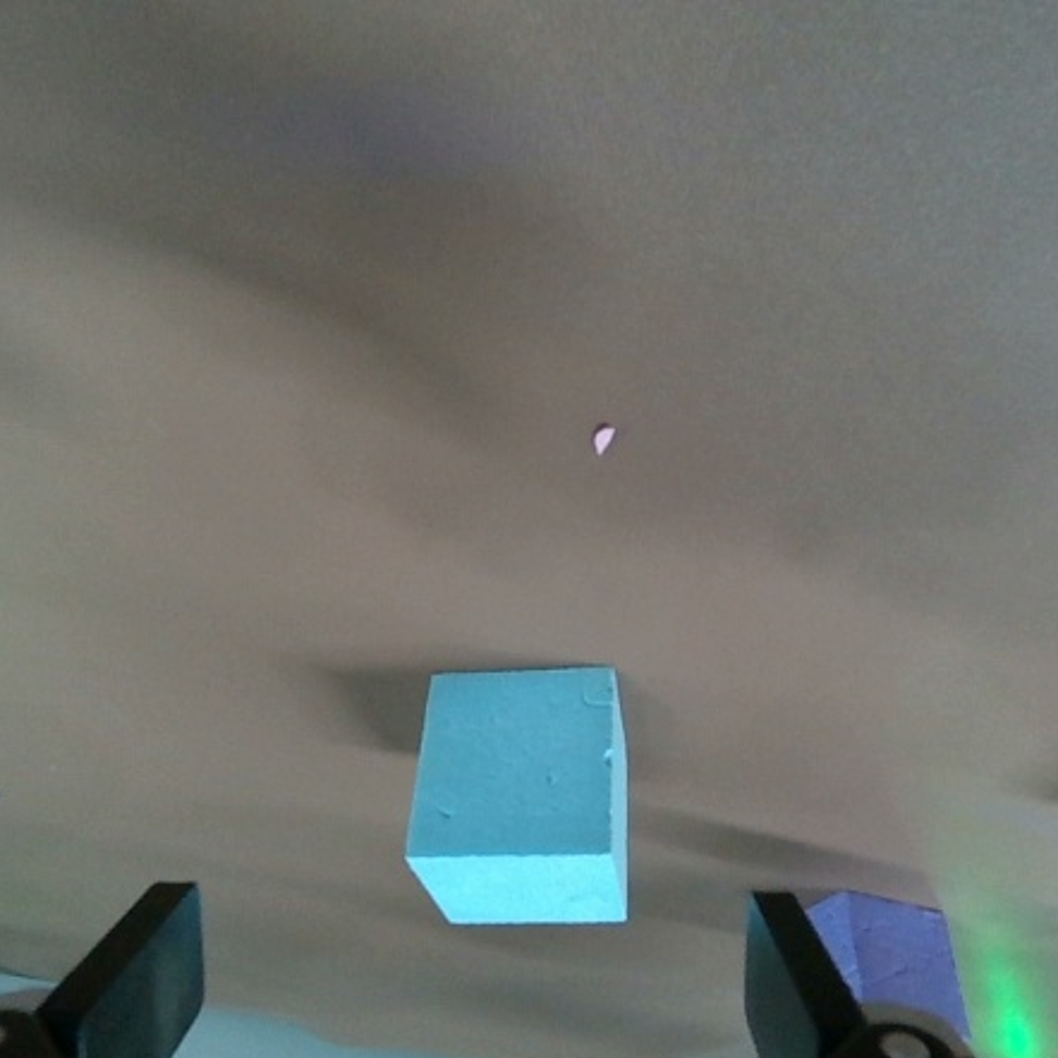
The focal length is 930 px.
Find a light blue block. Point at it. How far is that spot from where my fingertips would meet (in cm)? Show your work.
Where the fingertips would meet: pixel (475, 935), depth ≈ 16.4 cm
Light blue block: pixel (518, 815), depth ≈ 26.5 cm
Ahead = object depth − fingertip depth = 26.5 − 16.4 = 10.1 cm
Right of the fingertips ≈ 0.6 cm
Down from the fingertips ≈ 0.3 cm
Straight-line distance = √(ahead² + right² + down²) = √(10.1² + 0.6² + 0.3²) = 10.1 cm
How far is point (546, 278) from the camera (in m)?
0.181
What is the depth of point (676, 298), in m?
0.183
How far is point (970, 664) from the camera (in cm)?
28.0
